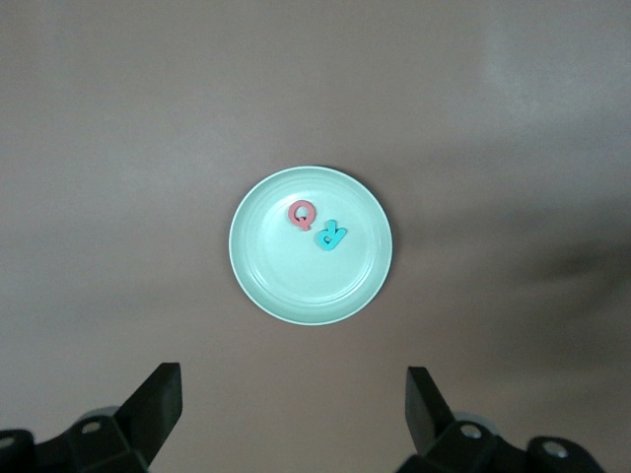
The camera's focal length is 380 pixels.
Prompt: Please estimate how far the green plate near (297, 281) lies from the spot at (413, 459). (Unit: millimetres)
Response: approximately 413 millimetres

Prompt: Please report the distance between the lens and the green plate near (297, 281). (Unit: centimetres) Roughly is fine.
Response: approximately 50 centimetres

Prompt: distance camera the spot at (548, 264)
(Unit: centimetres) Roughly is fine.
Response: approximately 48 centimetres

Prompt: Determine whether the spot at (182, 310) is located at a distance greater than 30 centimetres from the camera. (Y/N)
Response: Y

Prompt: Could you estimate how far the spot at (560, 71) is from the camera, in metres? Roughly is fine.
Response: approximately 0.43 metres

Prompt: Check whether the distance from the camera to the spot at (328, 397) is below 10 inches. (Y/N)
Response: N

